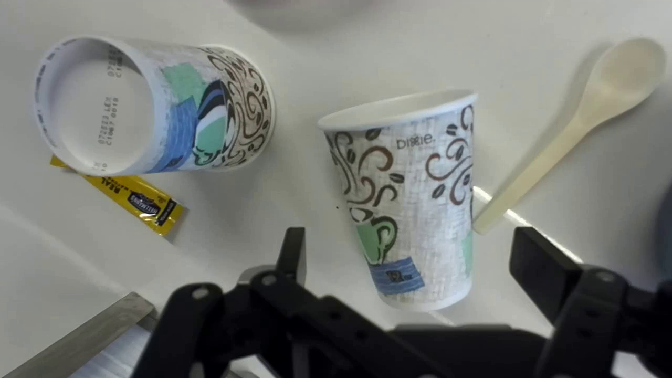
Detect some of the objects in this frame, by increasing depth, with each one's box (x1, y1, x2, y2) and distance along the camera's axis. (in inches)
- patterned paper cup: [34, 36, 275, 176], 6.9 in
- patterned paper cup: [318, 90, 477, 311], 7.3 in
- beige plastic spoon: [474, 38, 666, 234], 8.8 in
- yellow condiment packet: [50, 156, 183, 236], 11.6 in

